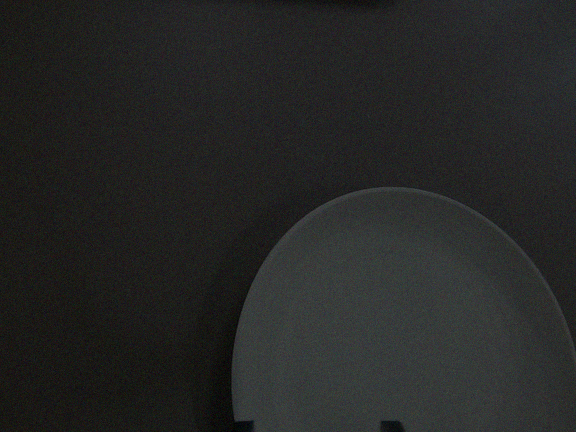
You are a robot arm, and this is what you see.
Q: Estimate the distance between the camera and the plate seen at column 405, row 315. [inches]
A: 10.0 inches.
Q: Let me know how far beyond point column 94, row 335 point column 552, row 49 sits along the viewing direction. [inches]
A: 7.6 inches.
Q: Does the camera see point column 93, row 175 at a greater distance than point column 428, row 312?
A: No.
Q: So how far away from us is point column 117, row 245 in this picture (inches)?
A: 8.0 inches.
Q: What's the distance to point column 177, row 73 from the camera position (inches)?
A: 9.2 inches.
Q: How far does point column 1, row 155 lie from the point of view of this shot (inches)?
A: 7.5 inches.
